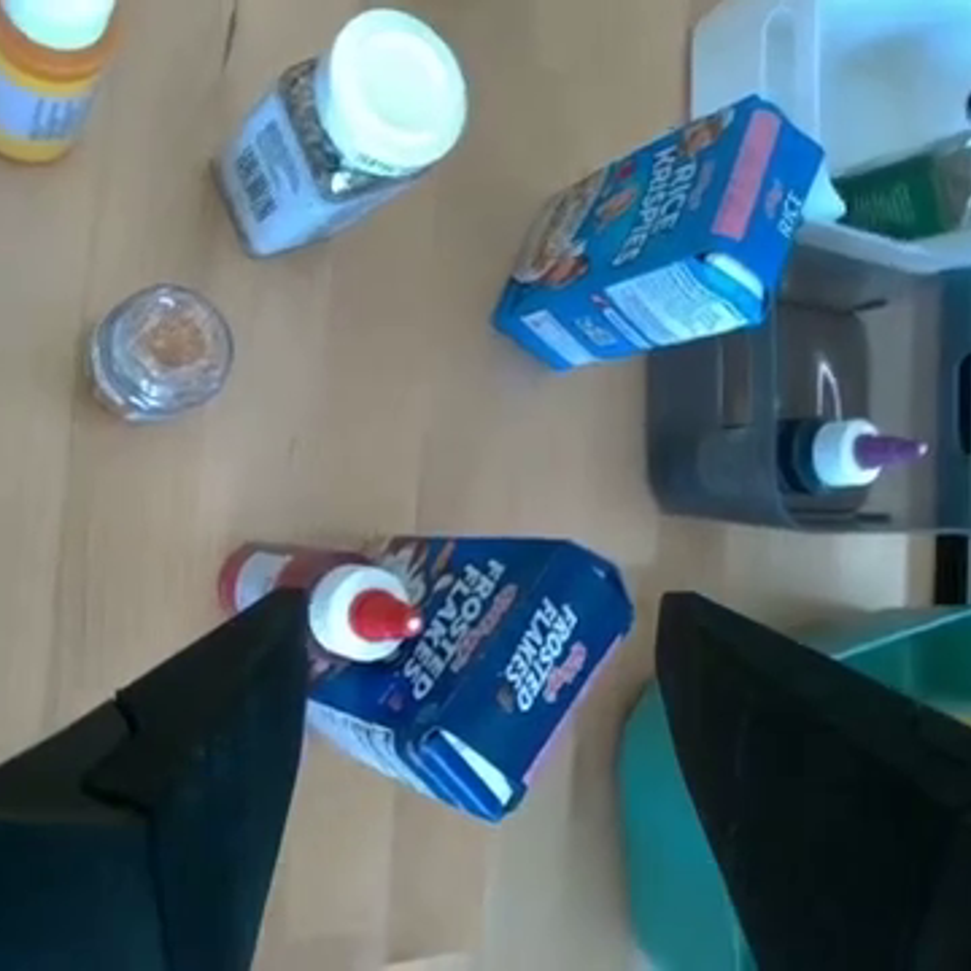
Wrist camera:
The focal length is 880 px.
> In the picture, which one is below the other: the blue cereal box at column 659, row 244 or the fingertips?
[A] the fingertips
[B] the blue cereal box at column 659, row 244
A
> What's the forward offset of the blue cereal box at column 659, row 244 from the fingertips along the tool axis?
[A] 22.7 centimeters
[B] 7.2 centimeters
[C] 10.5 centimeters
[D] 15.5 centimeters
A
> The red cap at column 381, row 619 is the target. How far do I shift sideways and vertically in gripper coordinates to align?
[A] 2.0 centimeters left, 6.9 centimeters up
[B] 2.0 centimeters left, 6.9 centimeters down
B
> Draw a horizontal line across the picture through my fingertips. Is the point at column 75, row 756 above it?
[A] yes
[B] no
B
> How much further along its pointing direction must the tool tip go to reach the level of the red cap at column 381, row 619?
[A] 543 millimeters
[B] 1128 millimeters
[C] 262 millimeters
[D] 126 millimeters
D
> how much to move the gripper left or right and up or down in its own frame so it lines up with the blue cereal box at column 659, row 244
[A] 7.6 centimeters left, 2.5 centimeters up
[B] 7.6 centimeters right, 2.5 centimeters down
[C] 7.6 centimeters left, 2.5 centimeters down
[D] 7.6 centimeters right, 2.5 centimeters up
D
